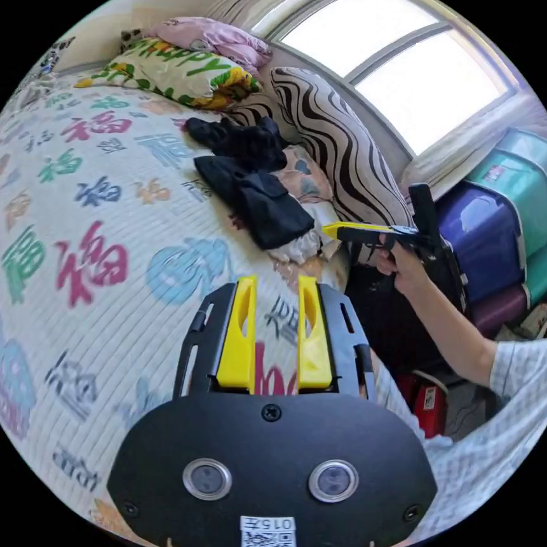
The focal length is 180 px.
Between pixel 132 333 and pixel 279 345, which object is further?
pixel 279 345

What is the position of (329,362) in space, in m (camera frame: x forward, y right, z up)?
(0.067, 0.023, -0.037)

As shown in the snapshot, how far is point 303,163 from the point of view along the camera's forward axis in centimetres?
55.4

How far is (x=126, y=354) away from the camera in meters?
0.169

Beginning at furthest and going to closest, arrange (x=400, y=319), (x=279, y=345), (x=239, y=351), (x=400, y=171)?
(x=400, y=171)
(x=400, y=319)
(x=279, y=345)
(x=239, y=351)

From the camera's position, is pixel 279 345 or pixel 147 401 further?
pixel 279 345

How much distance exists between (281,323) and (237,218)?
0.260m

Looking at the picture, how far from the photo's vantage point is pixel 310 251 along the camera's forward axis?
19.40 inches

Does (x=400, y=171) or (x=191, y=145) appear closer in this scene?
(x=191, y=145)

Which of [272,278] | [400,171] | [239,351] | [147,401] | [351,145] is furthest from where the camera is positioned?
[400,171]

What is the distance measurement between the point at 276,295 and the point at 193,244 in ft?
0.642

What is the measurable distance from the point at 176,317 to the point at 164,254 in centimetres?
10.8

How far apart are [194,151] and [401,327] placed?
101.4cm

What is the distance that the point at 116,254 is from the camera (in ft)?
0.697

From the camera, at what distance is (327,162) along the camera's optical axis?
1.874 feet

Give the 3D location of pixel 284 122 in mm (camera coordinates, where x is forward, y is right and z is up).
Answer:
(703, 54, 753)

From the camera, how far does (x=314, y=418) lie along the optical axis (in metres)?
0.044

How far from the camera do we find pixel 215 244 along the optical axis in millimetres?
342

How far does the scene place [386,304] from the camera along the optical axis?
654 millimetres

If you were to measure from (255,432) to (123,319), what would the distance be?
246 mm

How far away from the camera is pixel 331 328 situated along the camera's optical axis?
0.267 ft

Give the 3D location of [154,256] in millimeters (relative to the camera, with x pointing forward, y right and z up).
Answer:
(253, -194, 27)

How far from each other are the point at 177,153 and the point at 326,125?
53.4 cm
